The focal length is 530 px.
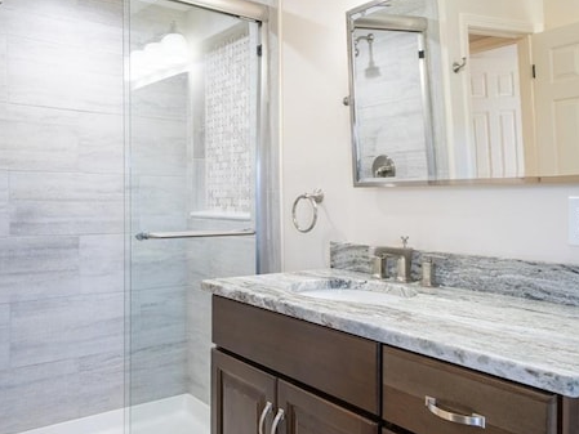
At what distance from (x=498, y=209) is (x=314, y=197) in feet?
2.73

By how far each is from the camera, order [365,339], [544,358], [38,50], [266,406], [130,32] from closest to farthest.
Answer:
[544,358] → [365,339] → [266,406] → [130,32] → [38,50]

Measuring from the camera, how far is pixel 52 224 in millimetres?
2669

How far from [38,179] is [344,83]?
158 cm

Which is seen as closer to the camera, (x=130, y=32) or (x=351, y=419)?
(x=351, y=419)

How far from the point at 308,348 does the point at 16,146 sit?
197 cm

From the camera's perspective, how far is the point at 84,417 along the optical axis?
2.76 meters

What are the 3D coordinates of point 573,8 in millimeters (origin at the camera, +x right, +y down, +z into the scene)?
(664, -489, 1200)

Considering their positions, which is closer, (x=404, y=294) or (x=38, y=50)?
(x=404, y=294)

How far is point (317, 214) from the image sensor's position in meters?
2.10

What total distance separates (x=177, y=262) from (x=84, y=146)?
895mm

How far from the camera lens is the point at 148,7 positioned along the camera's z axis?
2.13m

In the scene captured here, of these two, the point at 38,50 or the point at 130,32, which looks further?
the point at 38,50

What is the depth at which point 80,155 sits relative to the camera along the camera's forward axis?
8.94ft

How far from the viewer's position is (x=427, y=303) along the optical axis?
130 centimetres

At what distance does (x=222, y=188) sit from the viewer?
7.66 ft

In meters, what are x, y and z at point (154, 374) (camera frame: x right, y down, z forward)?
(-0.56, 0.65, 2.27)

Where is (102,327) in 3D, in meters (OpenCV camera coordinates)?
(-0.95, 0.56, 2.82)

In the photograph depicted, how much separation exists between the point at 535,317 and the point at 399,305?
1.01 feet

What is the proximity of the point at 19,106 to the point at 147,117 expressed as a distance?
31.6 inches

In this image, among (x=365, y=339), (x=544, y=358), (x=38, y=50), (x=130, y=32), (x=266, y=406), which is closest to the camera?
(x=544, y=358)

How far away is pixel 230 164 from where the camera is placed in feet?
7.69

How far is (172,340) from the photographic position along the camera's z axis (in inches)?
91.2
